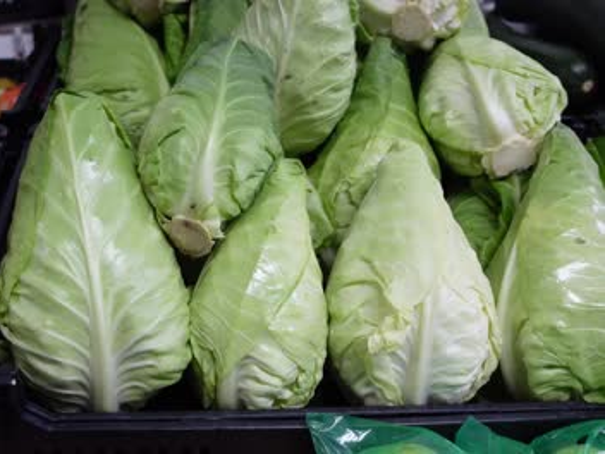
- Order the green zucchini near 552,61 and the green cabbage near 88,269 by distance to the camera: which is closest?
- The green cabbage sits closer.
